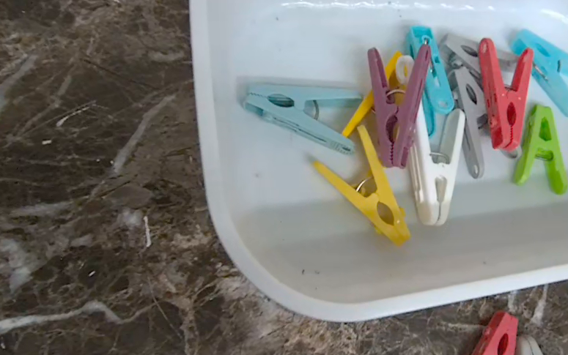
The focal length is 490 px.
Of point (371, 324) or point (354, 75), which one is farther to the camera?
point (354, 75)

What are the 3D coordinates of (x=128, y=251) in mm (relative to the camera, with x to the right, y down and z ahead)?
(-62, 29, 230)

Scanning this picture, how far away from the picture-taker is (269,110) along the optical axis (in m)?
0.23

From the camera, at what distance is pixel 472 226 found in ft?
0.79

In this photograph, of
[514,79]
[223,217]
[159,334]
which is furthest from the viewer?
[514,79]

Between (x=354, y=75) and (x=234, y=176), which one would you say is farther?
(x=354, y=75)

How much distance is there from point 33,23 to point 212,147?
0.401 feet

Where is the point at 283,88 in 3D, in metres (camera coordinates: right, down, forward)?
(0.002, -0.038, 0.236)

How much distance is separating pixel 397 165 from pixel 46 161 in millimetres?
147

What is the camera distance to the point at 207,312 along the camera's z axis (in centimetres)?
22.7

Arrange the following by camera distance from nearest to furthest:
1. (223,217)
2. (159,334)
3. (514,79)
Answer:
(223,217) → (159,334) → (514,79)

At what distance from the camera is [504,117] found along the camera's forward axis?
0.23 m

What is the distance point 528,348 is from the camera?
0.723ft

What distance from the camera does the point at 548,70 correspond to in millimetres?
255

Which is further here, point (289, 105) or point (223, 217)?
point (289, 105)

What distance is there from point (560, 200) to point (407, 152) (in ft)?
0.34

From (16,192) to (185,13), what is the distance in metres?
0.10

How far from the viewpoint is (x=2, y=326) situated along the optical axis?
22.1 centimetres

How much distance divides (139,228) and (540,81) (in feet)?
0.73

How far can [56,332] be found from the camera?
0.22 m

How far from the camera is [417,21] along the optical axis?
0.26 m

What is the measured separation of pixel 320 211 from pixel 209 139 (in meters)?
0.08

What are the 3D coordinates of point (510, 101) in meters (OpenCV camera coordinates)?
(0.115, -0.037, 0.233)
